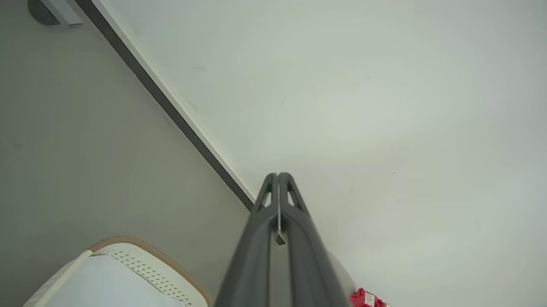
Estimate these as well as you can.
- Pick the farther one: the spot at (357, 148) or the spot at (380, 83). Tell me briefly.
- The more distant is the spot at (357, 148).
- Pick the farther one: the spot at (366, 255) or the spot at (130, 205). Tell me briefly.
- The more distant is the spot at (366, 255).
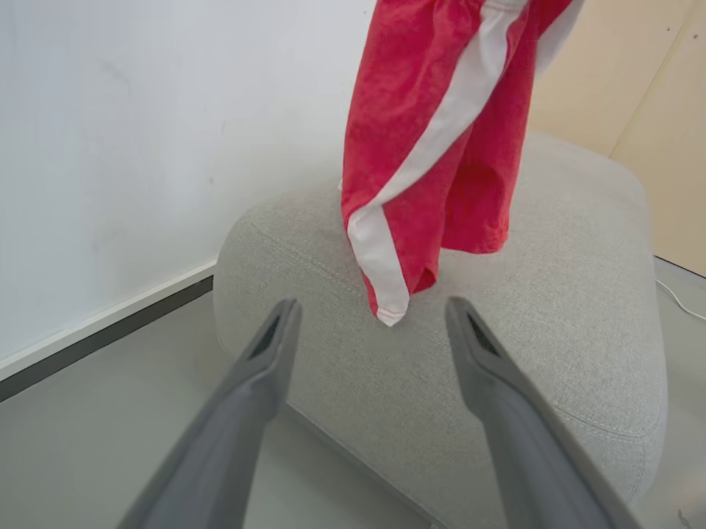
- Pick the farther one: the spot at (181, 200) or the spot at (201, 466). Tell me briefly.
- The more distant is the spot at (181, 200).
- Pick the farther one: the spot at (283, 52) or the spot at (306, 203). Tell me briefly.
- The more distant is the spot at (283, 52).
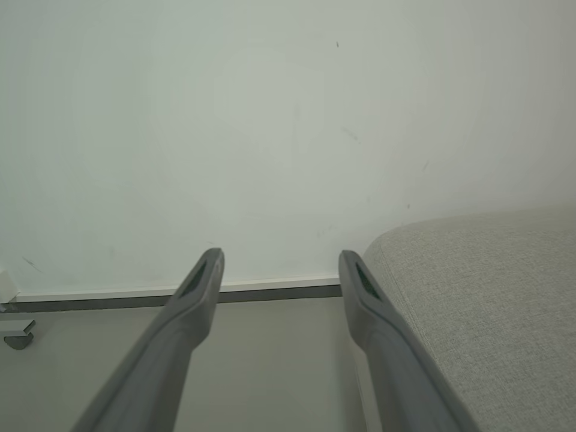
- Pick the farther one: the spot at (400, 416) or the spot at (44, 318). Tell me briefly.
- The more distant is the spot at (44, 318).
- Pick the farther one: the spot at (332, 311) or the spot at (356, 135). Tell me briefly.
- The more distant is the spot at (332, 311).
